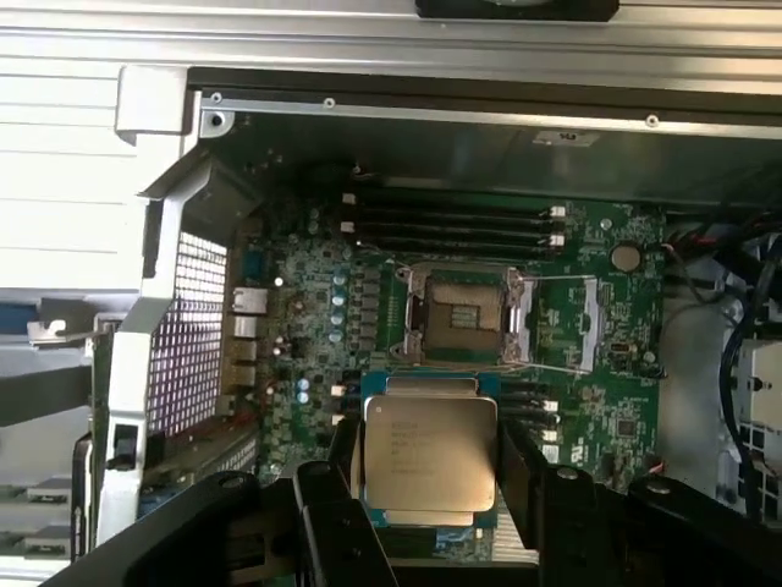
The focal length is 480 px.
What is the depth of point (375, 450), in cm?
14.5
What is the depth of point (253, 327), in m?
0.33
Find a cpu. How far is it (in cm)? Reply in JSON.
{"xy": [431, 449], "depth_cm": 14.4}
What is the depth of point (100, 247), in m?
0.39
